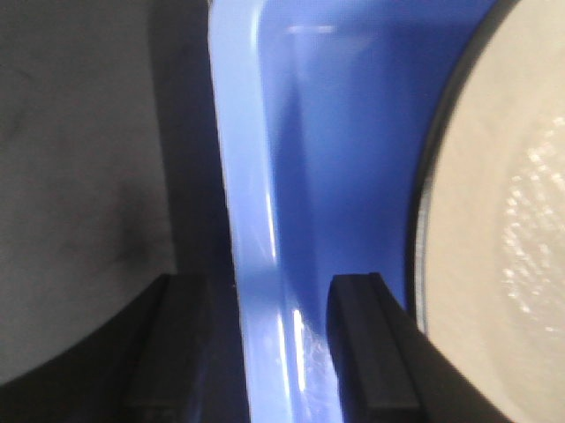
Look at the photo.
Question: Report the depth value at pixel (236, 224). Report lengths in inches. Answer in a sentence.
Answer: Seen from the camera, pixel (236, 224) lies at a depth of 5.6in.

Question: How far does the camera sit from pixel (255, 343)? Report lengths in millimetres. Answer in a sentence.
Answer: The camera is separated from pixel (255, 343) by 149mm.

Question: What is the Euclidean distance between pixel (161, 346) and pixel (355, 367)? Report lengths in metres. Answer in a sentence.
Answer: Pixel (355, 367) lies at a distance from pixel (161, 346) of about 0.036m.

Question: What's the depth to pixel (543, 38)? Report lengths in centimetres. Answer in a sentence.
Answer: In camera coordinates, pixel (543, 38) has a depth of 12.1cm.

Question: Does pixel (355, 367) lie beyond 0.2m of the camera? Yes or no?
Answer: No

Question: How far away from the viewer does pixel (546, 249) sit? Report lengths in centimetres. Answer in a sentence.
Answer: Along the camera's viewing axis, pixel (546, 249) is 14.9cm out.

